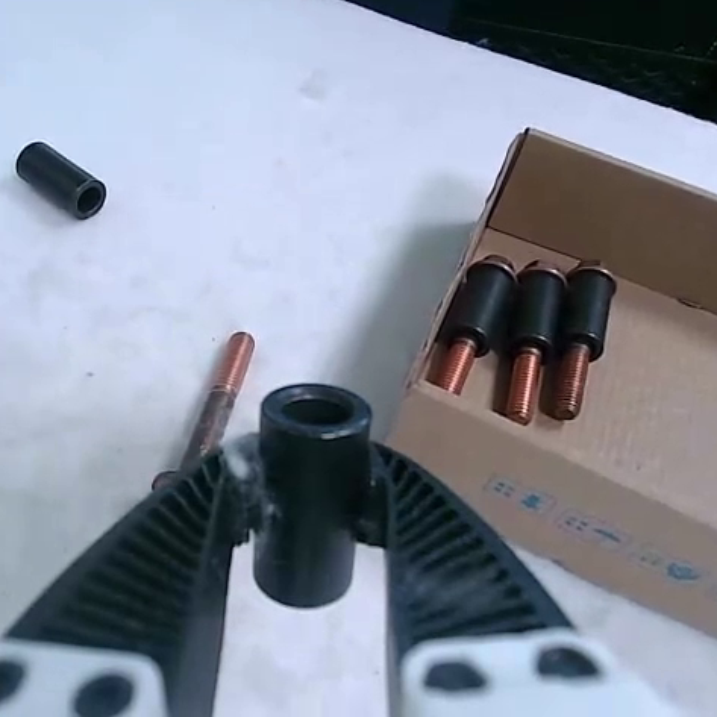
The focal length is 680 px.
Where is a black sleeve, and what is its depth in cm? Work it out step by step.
Location: (314, 513)
Edge pixels: (301, 607), (321, 384)
Span in pixels = √((321 − 301)² + (607 − 384)²) = 224 px
Real span ≈ 4.2 cm
Depth = focal length × real span ÷ span in pixels = 680 × 4.2 ÷ 224 = 12.8 cm
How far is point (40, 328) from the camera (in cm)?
23.6
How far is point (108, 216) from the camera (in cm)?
27.1
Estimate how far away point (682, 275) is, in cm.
26.8
